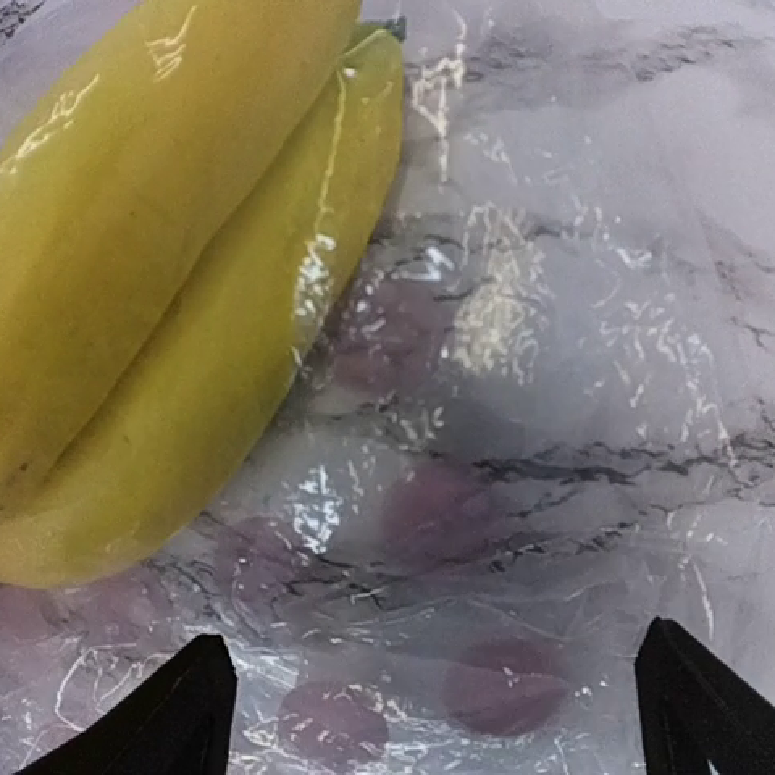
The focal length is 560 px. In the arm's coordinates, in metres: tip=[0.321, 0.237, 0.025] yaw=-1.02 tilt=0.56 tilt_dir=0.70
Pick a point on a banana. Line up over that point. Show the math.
Banana: at (79, 233)
Spot straight below the gripper: (443, 634)
Offset right in the picture ≈ -0.039 m
Offset up in the picture ≈ 0.066 m
Picture right, in the arm's axes = (cos(yaw), sin(yaw)) = (cos(-1.02), sin(-1.02)) = (0.523, -0.852)
Picture up, in the arm's axes = (-sin(yaw), cos(yaw)) = (0.852, 0.523)
Move = offset right · picture right + offset up · picture up = -0.039 · (0.523, -0.852) + 0.066 · (0.852, 0.523) = (0.036, 0.068) m
Target = tip + move = (0.321, 0.237) + (0.036, 0.068) = (0.357, 0.305) m
Length of the move = √(0.036² + 0.068²) = 0.077 m
Lined up to begin with (within 0.02 m)? 0.077 ≥ 0.02, so no
